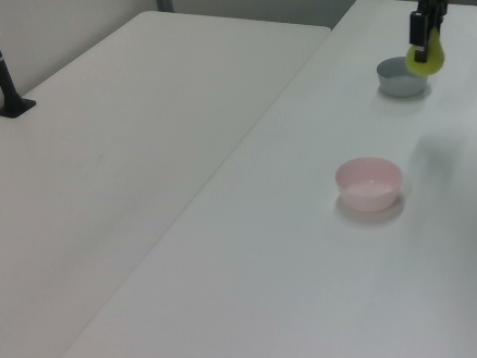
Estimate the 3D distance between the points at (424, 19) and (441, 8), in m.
0.083
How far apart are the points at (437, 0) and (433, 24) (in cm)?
4.2
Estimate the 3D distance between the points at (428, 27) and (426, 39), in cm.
2.0
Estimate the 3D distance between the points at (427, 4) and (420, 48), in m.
0.080
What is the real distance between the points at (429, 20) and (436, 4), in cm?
2.7
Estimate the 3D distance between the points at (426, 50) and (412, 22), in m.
0.072
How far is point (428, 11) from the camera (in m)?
1.115
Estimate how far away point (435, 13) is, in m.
1.132
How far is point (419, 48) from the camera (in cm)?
116.2
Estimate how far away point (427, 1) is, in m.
1.109
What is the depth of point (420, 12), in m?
1.106
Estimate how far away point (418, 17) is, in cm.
110.0
